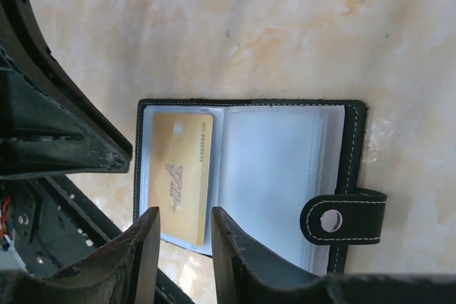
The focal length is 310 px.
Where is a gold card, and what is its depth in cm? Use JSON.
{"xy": [181, 130], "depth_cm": 20.3}
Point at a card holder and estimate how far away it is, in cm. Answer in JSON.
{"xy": [286, 156], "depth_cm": 16.1}
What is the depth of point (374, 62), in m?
0.140
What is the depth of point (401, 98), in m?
0.135
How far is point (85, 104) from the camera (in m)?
0.187
